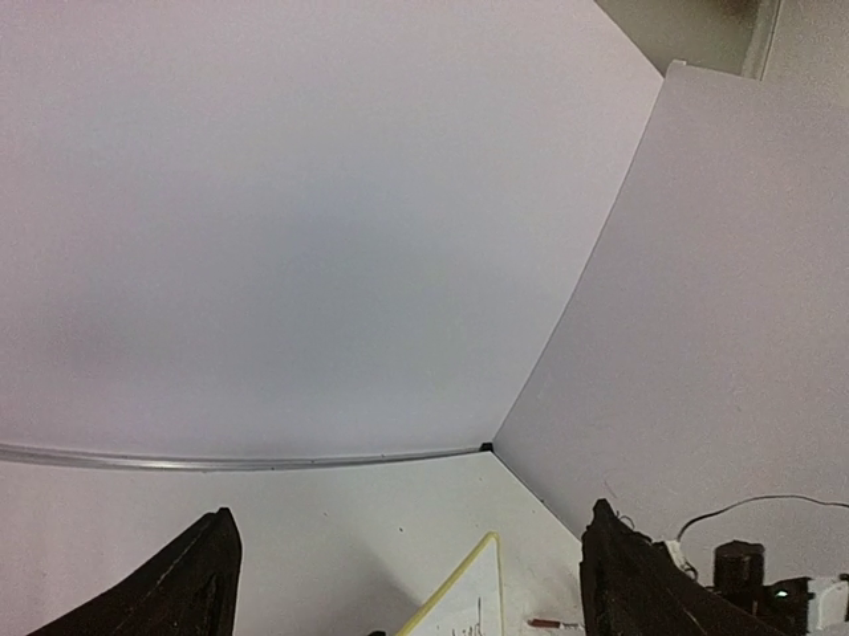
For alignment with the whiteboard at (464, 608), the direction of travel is right.
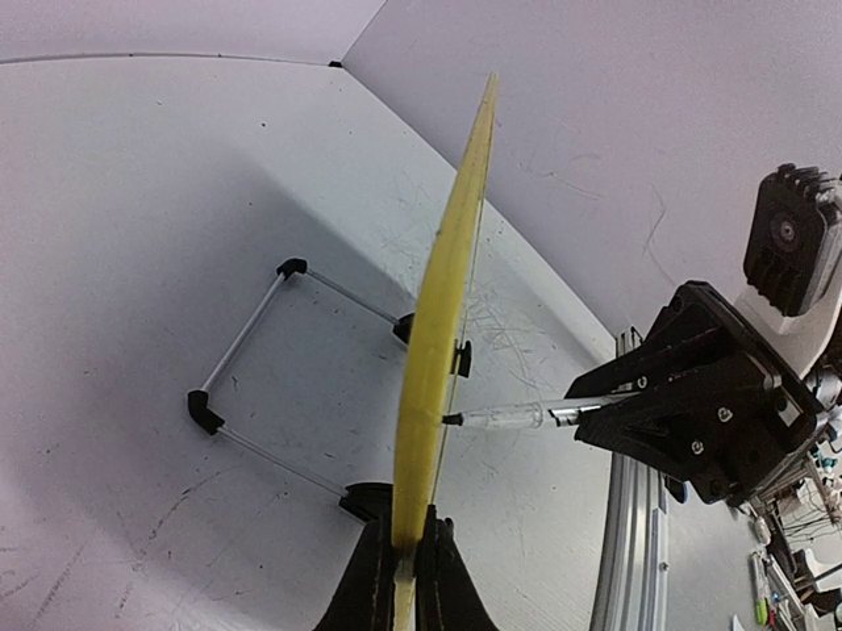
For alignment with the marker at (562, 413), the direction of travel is right.
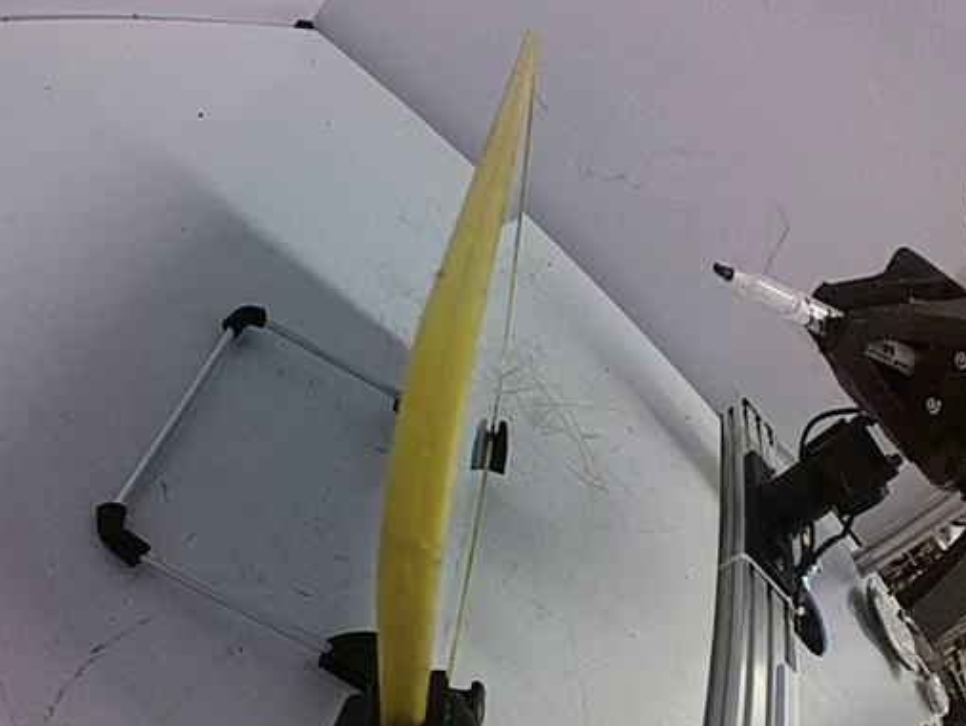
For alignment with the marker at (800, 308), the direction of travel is right.
